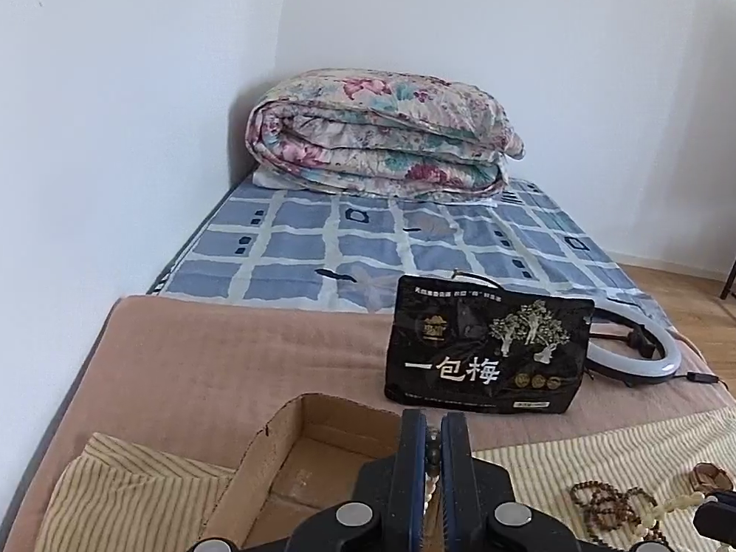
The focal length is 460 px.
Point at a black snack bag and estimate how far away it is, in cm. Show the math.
Location: (475, 347)
Edge pixels: (478, 411), (496, 289)
Apparent span = √((496 − 478)² + (411 − 289)²) = 123 px
Actual span ≈ 14.9 cm
Distance = focal length × actual span ÷ apparent span = 460 × 14.9 ÷ 123 = 55.7 cm
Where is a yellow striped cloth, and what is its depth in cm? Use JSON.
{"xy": [131, 508], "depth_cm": 31.9}
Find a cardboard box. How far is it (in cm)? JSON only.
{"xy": [303, 464], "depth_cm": 41.3}
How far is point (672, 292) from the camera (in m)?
1.848
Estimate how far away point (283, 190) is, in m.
1.140
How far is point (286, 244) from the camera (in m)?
0.878
